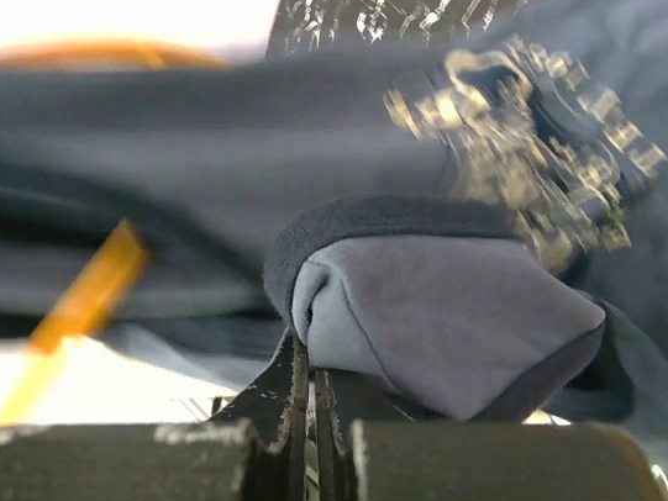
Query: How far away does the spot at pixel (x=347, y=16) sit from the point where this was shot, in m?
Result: 0.655m.
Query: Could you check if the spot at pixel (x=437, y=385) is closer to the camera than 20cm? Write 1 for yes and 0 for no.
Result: 1
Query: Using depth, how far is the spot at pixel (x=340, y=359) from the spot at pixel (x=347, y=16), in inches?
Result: 25.3in.
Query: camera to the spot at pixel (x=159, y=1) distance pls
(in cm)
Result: 69.8cm.
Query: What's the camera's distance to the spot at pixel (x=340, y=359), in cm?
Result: 10.8cm.
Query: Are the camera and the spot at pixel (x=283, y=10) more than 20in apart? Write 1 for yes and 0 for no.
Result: 1
